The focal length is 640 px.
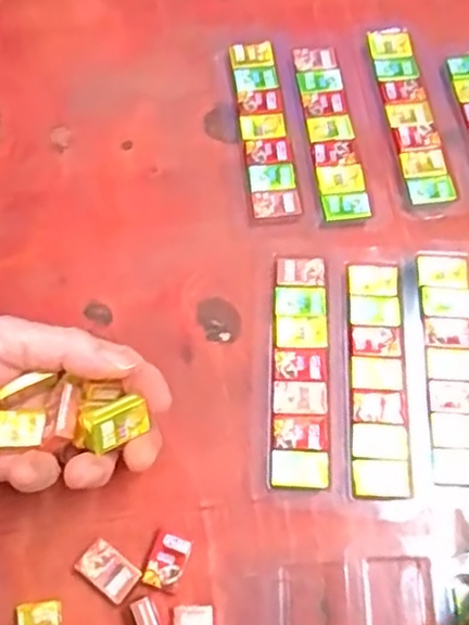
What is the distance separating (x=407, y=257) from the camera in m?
0.339

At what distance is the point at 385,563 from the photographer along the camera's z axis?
0.282m

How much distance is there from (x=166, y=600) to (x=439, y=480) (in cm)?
13.6

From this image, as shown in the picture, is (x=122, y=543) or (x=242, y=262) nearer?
(x=122, y=543)

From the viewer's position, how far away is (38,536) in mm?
287

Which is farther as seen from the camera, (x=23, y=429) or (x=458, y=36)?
(x=458, y=36)

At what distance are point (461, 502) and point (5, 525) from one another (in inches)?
8.26

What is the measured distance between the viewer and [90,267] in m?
0.343

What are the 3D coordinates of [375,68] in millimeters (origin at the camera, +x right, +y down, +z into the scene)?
(86, -148, 392)

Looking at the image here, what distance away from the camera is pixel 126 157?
0.372 m

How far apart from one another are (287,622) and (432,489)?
0.090 metres

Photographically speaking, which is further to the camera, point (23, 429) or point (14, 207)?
point (14, 207)

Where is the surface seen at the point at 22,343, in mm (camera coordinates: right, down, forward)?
(-85, 13, 259)

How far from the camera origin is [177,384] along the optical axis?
317 mm

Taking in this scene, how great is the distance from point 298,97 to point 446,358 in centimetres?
17.7

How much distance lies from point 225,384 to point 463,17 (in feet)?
0.961

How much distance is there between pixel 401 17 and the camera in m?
0.414

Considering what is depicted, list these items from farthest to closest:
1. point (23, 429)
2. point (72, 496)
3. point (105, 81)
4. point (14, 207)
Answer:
point (105, 81), point (14, 207), point (72, 496), point (23, 429)

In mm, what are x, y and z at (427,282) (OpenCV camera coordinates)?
(101, -16, 333)

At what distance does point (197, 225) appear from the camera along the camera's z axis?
0.353m

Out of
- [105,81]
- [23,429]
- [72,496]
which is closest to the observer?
[23,429]

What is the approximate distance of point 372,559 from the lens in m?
0.283

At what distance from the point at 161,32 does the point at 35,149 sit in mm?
111
